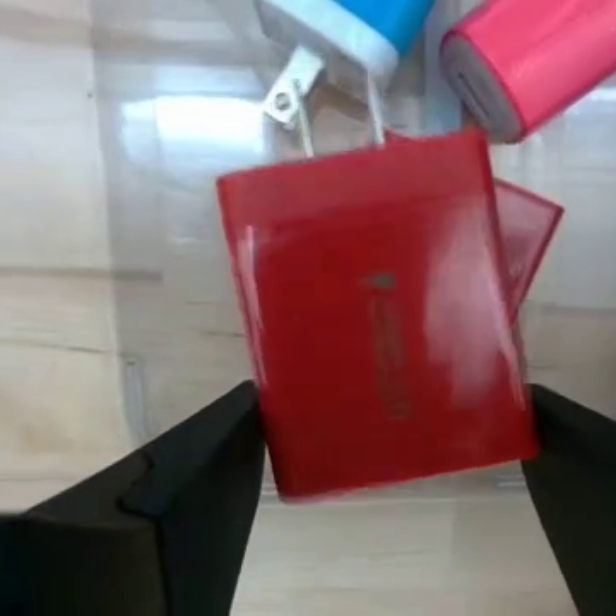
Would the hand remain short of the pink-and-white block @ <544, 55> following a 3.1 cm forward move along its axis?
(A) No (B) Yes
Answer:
(A)
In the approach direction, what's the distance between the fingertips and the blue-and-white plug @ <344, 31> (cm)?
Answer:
1.6 cm
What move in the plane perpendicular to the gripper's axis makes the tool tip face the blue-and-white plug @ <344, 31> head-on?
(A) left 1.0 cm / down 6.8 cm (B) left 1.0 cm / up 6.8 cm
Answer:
(B)
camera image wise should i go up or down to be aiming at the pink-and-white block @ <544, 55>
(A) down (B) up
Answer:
(B)
